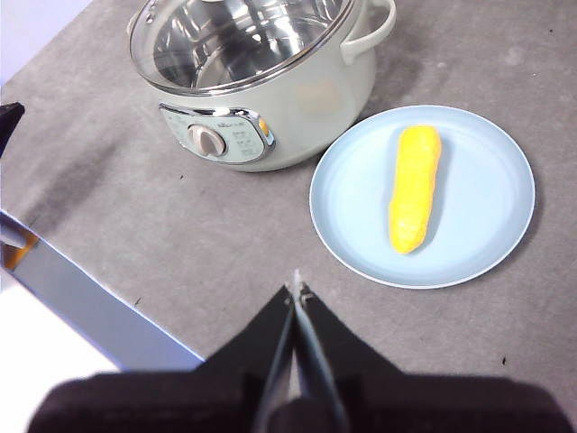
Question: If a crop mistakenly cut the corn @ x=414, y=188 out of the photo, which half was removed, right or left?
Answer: Right.

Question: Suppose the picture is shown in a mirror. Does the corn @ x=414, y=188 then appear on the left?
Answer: Yes.

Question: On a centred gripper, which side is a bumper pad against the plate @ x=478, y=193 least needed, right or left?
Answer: Left.

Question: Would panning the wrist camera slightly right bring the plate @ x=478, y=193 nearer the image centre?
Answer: Yes.

